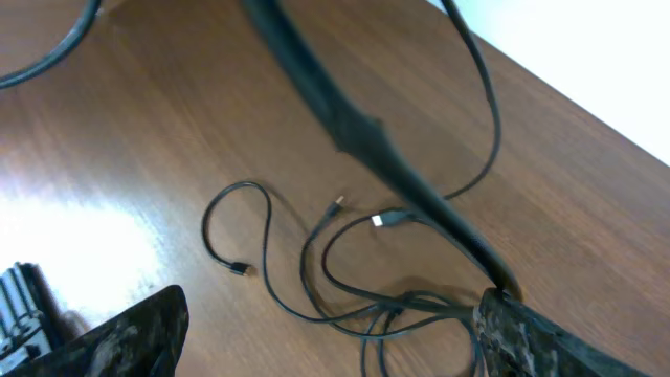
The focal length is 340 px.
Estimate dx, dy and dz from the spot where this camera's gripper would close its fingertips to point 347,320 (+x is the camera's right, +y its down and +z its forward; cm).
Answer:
(1.9, 13.1, 32.5)

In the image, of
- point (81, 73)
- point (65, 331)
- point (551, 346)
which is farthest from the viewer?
point (81, 73)

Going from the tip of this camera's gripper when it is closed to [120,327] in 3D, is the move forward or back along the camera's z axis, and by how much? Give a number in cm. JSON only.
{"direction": "back", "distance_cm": 2.6}

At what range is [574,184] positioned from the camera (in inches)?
16.88

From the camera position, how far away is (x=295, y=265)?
1.483ft

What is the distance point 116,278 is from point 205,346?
0.17 metres

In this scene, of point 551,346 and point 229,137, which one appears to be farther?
point 229,137

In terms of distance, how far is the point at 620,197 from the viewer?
0.42 metres

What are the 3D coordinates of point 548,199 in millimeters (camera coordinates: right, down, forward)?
(274, 16, 428)

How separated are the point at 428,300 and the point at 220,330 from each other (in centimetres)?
26.9

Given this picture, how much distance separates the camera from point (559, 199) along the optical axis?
0.43 m

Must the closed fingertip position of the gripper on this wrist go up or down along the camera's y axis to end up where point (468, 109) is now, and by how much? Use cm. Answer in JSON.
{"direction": "up", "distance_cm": 14.6}

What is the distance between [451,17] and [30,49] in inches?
30.97

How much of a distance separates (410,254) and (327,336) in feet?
0.48

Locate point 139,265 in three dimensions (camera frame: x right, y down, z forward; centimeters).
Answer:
(-27.8, 11.3, 48.7)

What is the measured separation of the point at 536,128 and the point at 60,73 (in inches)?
32.49

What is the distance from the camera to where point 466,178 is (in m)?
0.45

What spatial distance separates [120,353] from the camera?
2.65 inches

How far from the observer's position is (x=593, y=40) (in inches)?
15.38

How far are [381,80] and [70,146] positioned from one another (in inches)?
21.13

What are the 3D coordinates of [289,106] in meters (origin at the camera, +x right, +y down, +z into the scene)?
(-0.067, -0.127, 0.533)

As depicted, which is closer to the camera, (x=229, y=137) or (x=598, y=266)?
(x=598, y=266)

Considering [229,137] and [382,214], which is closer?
[382,214]

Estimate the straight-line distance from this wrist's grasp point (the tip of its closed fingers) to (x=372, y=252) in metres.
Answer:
0.35

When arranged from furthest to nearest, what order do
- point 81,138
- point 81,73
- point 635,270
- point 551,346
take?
1. point 81,73
2. point 81,138
3. point 635,270
4. point 551,346

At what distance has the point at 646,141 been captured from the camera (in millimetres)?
421

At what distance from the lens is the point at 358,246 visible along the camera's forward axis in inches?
17.63
